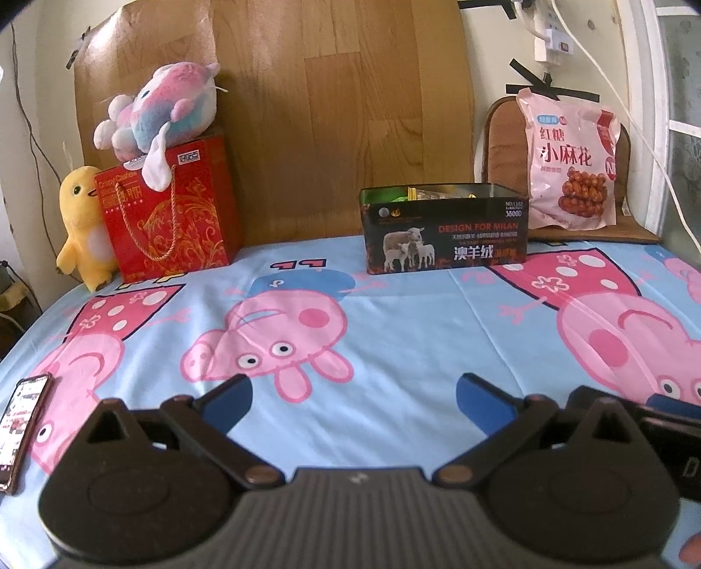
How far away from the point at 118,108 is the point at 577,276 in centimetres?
70.6

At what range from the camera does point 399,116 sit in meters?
0.45

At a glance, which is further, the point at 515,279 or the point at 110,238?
the point at 110,238

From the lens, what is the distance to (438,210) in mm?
339

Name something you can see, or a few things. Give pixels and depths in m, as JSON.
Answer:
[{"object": "yellow plush", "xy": [83, 223], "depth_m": 0.380}, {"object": "pink snack bag", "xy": [570, 160], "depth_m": 0.397}, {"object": "wood-pattern board", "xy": [342, 110], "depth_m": 0.448}, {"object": "pastel plush", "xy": [162, 114], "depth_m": 0.315}, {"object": "red gift bag", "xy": [169, 215], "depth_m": 0.406}, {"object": "cartoon-pig cloth", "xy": [394, 315], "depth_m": 0.296}]

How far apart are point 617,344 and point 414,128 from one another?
42.4 cm

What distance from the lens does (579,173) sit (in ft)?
1.32

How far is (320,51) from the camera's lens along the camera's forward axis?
0.39 metres

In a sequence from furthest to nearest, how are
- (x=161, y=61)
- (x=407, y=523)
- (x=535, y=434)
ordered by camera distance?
1. (x=161, y=61)
2. (x=535, y=434)
3. (x=407, y=523)

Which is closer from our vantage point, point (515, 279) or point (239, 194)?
point (515, 279)

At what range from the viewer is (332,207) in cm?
53.2

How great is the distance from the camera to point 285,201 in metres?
0.52

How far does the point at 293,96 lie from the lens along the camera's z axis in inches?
17.02

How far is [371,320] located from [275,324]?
0.294ft

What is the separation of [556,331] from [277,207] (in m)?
0.46

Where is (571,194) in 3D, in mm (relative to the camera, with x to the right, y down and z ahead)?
(340, -172, 422)

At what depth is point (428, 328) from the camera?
0.902 feet

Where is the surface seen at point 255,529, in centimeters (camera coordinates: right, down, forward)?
(-1.7, 3.8, 4.3)
